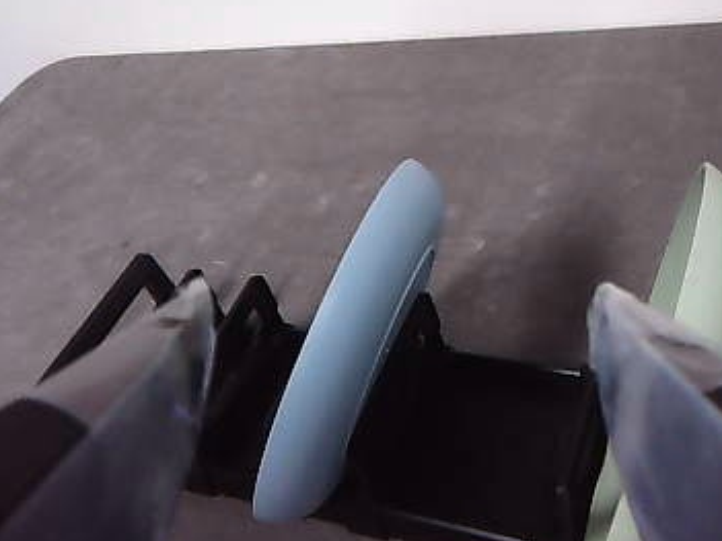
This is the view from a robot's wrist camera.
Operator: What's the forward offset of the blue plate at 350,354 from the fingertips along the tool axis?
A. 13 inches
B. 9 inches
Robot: B
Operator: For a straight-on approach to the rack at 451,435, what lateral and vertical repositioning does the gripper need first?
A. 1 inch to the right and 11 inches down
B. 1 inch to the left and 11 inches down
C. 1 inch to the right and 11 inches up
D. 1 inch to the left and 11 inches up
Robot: A
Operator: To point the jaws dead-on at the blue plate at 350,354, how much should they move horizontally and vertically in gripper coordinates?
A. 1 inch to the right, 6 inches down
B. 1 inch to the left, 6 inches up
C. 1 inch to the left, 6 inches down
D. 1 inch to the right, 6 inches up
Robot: C
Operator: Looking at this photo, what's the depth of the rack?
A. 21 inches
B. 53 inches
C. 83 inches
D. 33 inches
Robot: A
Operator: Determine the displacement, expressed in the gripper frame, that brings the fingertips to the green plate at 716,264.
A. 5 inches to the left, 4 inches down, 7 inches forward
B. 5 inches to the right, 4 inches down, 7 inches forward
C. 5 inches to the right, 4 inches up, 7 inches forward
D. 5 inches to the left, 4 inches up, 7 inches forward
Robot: B
